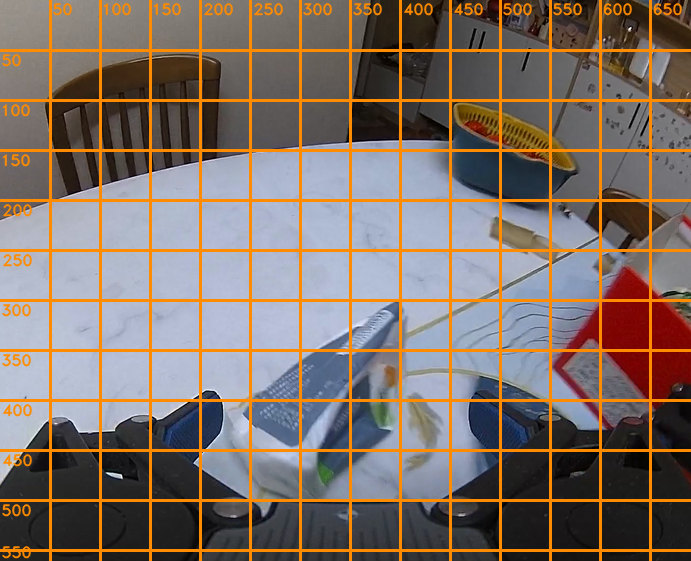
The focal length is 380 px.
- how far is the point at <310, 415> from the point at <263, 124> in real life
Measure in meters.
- 1.157m
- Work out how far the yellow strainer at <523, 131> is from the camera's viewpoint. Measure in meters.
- 0.514m
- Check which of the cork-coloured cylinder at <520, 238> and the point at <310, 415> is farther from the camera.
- the cork-coloured cylinder at <520, 238>
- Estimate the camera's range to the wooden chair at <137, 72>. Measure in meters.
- 0.739m
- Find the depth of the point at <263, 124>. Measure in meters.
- 1.137m
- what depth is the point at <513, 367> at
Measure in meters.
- 0.266m
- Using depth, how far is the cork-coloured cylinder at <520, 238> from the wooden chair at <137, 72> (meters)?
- 0.911m
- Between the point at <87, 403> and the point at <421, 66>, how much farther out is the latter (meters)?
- 2.212m
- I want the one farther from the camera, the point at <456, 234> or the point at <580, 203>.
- the point at <580, 203>
